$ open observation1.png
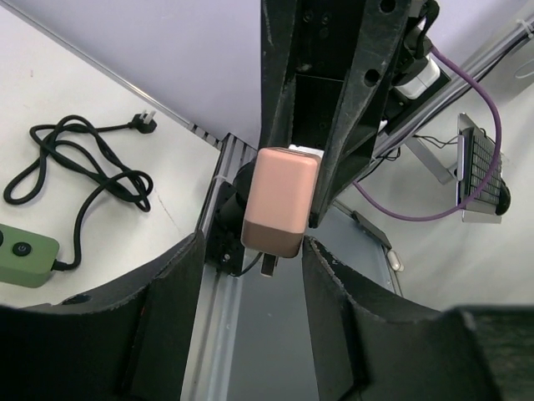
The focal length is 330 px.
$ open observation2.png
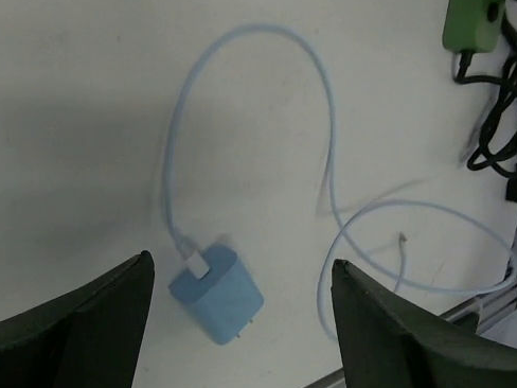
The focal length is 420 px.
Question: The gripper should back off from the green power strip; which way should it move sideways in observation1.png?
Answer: right

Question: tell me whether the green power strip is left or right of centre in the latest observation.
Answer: right

